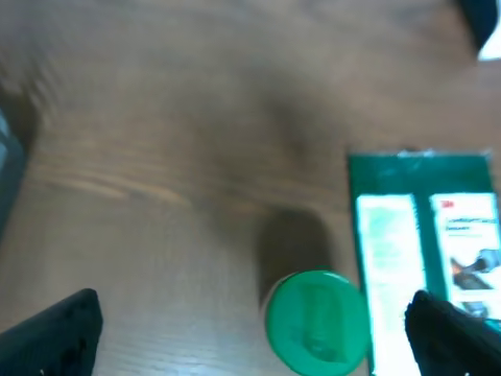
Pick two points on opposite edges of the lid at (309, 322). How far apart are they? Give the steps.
Real size ≈ 6.6 cm
Edges: (265, 322), (368, 322)
Size in pixels = 368 - 265 = 103 px
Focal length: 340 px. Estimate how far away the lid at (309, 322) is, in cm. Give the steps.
Distance from the camera = focal length × real size / size in pixels = 340 × 6.6 / 103 = 21.8 cm
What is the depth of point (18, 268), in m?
0.29
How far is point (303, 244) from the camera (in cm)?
30.8
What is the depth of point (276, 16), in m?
0.38
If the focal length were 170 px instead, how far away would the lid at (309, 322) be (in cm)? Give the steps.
Distance from the camera = focal length × real size / size in pixels = 170 × 6.6 / 103 = 10.9 cm
